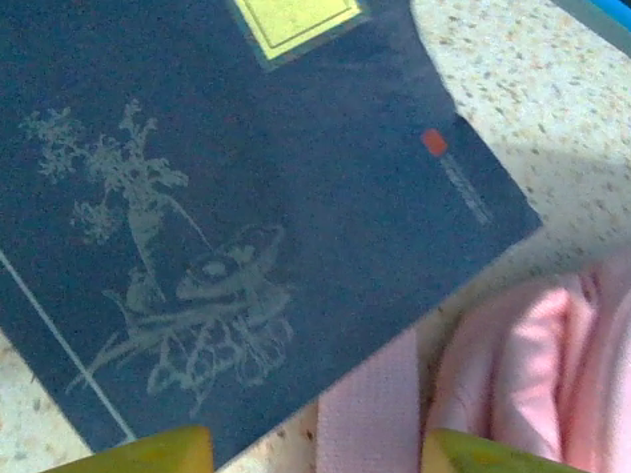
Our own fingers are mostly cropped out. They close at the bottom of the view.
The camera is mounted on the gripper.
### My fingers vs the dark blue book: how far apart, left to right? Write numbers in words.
left by three centimetres

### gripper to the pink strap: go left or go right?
right

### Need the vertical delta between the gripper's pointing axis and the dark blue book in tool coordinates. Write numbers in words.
up by four centimetres

